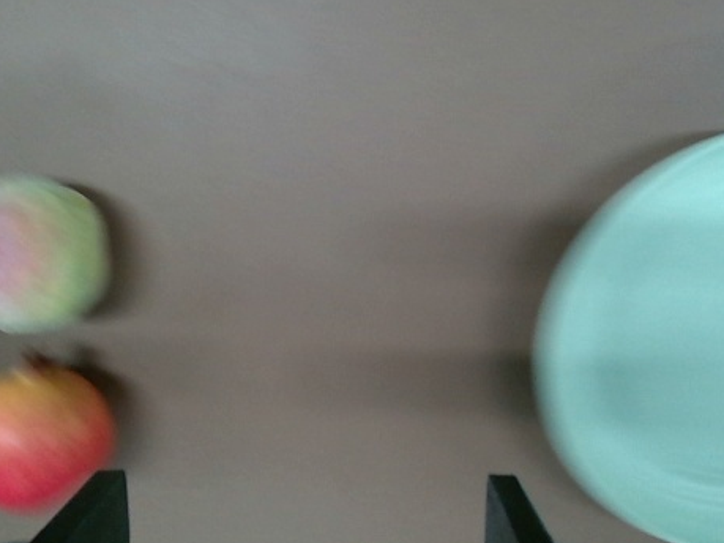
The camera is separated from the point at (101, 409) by 13.5 inches.
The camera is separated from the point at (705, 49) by 11.6 inches.
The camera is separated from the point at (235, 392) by 14.3 inches.
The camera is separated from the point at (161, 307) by 14.0 inches.
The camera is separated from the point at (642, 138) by 12.1 inches.
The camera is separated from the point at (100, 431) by 13.3 inches.
